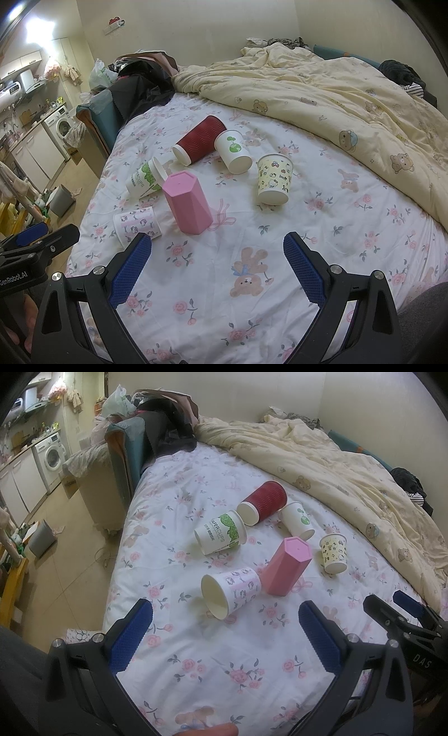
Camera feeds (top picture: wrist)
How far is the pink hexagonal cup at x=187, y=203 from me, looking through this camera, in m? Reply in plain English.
The z-distance from the camera to the pink hexagonal cup at x=187, y=203 is 0.239 m.
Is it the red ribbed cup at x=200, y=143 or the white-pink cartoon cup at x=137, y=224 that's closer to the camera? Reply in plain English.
Comparing how far the red ribbed cup at x=200, y=143 and the white-pink cartoon cup at x=137, y=224 are from the camera, the nearer is the white-pink cartoon cup.
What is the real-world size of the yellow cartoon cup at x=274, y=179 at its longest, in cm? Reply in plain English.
The span of the yellow cartoon cup at x=274, y=179 along its longest direction is 9.0 cm.
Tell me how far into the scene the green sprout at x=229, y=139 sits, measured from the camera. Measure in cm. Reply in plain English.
From where the picture was taken, the green sprout at x=229, y=139 is about 35.8 cm away.
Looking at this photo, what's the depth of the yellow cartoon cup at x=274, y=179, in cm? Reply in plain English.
Relative to the camera, the yellow cartoon cup at x=274, y=179 sits at a depth of 26.9 cm.
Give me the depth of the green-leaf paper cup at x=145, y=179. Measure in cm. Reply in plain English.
From the viewpoint of this photo, the green-leaf paper cup at x=145, y=179 is 32.9 cm away.
